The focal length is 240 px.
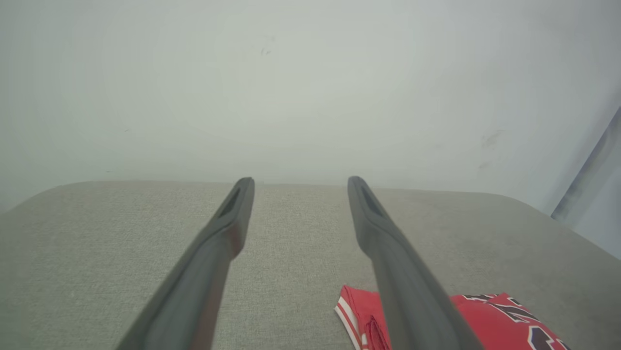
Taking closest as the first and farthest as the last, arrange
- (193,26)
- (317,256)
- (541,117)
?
(317,256) < (193,26) < (541,117)

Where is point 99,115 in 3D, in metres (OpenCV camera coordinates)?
(-0.487, -0.116, 0.529)

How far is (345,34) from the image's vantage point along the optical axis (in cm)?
55.2

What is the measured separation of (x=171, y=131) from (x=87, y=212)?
0.280 m

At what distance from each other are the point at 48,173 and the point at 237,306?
2.229ft

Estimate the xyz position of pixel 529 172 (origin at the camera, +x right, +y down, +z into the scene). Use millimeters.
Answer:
(805, 23, 848)

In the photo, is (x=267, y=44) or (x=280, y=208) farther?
(x=267, y=44)

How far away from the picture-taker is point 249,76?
0.551 meters

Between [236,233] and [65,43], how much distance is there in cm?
67.3

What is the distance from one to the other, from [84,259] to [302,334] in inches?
10.27

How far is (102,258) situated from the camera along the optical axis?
0.264 meters

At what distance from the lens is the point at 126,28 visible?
47.0cm

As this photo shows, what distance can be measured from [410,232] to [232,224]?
0.375 m

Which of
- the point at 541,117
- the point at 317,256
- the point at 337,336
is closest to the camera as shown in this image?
the point at 337,336

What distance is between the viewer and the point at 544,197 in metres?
0.921

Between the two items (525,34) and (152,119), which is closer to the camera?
(152,119)

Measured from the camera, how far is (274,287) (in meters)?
0.262

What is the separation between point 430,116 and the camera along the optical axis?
68.1 centimetres

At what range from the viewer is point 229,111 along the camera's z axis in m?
0.575

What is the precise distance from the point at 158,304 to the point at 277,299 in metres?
0.225

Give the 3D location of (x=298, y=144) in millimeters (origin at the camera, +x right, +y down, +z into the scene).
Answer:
(-34, -60, 641)

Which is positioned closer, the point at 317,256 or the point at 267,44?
the point at 317,256

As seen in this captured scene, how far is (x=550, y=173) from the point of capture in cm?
87.2
